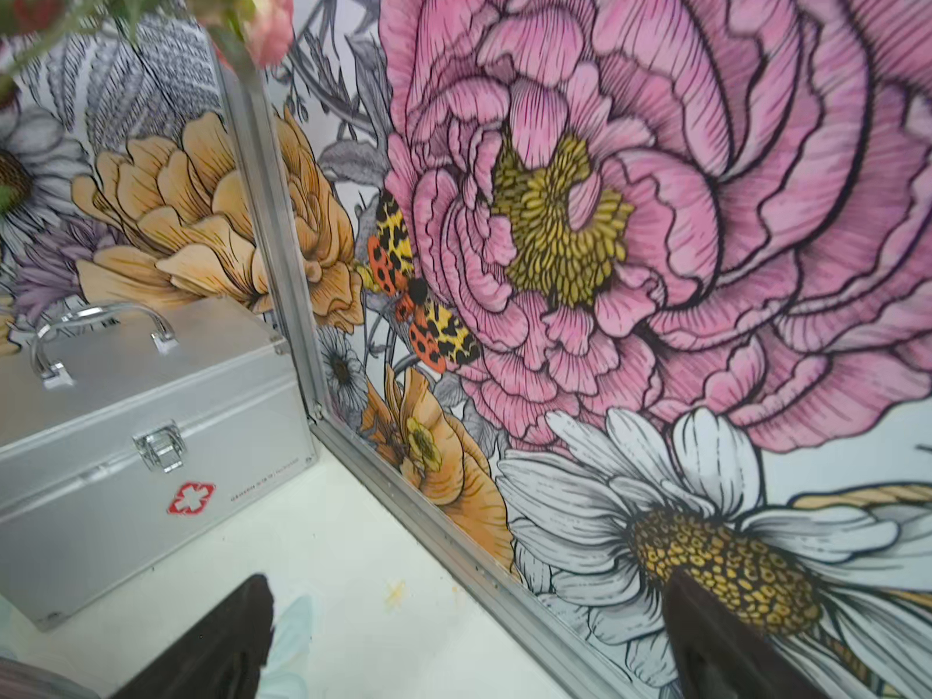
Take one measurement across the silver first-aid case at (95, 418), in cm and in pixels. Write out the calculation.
Actual span ≈ 23.4 cm
Opposite edges: (41, 331), (175, 547)
Span in pixels = √((175 - 41)² + (547 - 331)²) = 254 px
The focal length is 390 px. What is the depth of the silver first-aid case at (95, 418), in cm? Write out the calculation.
Distance from the camera = focal length · actual span / span in pixels = 390 · 23.4 / 254 = 35.9 cm
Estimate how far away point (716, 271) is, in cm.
18.2
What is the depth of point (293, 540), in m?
0.40
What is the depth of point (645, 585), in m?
0.29
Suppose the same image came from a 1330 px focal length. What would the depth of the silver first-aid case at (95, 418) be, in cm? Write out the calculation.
Distance from the camera = focal length · actual span / span in pixels = 1330 · 23.4 / 254 = 122.5 cm
